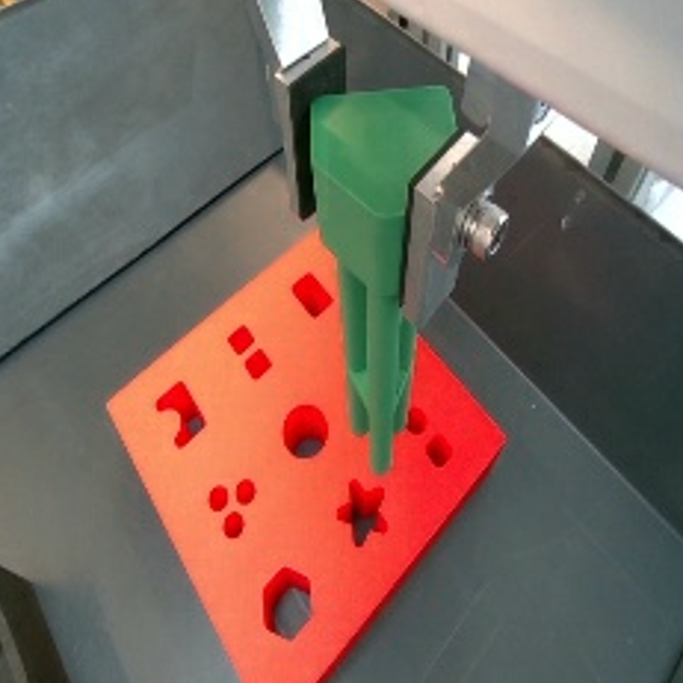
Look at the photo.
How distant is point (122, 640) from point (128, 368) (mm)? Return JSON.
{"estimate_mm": 182}
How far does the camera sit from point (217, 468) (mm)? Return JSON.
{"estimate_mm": 348}
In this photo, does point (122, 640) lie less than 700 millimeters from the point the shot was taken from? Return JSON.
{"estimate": true}
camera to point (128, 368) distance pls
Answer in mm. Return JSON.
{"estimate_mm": 441}
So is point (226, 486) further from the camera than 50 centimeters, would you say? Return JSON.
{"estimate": false}
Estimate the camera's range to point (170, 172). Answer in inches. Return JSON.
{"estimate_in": 19.9}
